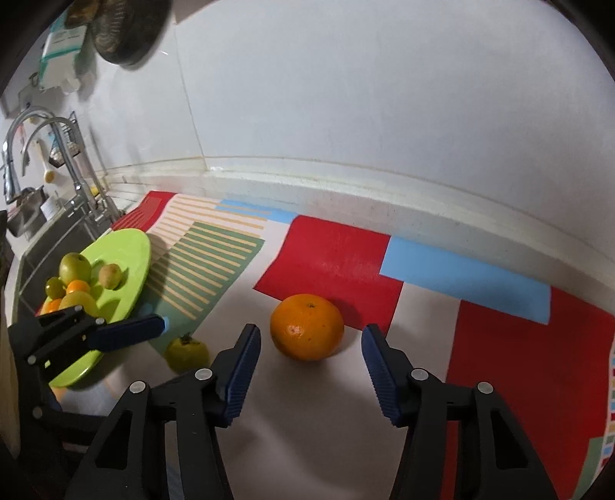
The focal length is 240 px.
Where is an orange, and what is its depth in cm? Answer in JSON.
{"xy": [306, 327], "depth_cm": 12.0}
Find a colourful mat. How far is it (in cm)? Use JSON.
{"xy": [339, 257], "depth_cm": 18.4}
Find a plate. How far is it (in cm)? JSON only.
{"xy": [127, 249], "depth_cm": 21.9}
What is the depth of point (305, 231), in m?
0.205
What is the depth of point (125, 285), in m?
0.185
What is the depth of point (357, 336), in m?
0.146
